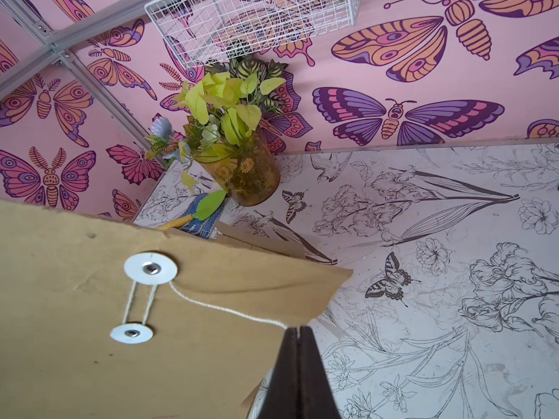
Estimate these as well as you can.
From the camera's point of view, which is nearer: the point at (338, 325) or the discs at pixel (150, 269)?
The discs at pixel (150, 269).

